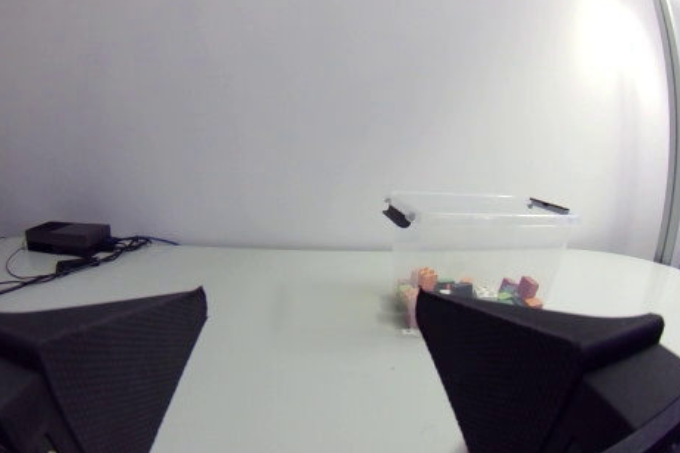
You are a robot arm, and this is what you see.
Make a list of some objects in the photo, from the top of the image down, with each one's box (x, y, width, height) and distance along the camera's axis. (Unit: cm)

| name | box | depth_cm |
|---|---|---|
| clear plastic storage box | [384, 191, 196, 138] | 38.6 |
| black electronic box | [25, 222, 85, 35] | 65.6 |
| orange toy block | [418, 268, 19, 23] | 40.1 |

